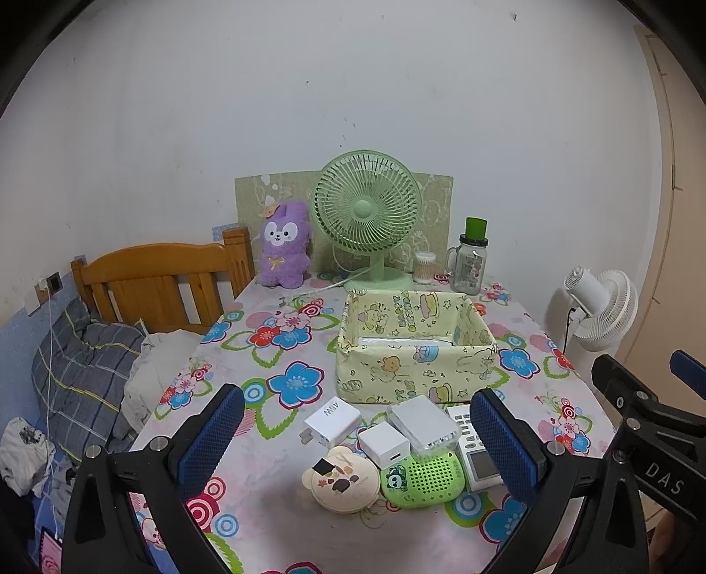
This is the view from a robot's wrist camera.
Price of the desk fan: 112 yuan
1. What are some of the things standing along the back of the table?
Purple plush toy, green fan, cotton-swab tub, glass jar
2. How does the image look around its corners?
The top corners are dark and rounded off, as with a wide-angle lens.
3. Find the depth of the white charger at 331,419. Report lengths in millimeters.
302 mm
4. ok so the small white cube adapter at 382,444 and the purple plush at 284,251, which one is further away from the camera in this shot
the purple plush
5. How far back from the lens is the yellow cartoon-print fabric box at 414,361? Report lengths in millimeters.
306 mm
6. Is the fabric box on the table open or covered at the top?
Open
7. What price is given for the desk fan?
112 yuan
